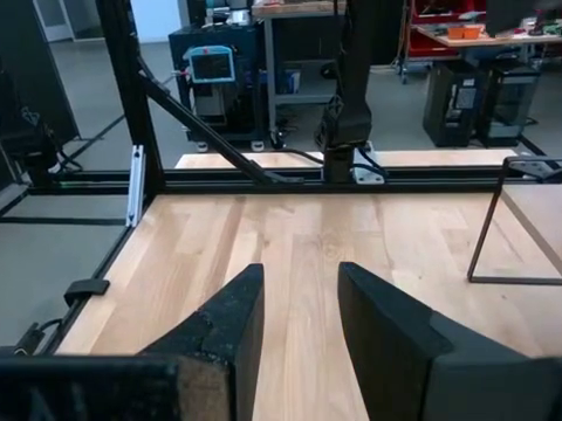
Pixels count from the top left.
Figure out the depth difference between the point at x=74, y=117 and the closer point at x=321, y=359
119.0 inches

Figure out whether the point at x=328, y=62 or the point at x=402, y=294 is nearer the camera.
the point at x=402, y=294

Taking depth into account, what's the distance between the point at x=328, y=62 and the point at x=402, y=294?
136.6 inches

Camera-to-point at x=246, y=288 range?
3.4 inches

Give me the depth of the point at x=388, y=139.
121.1 inches

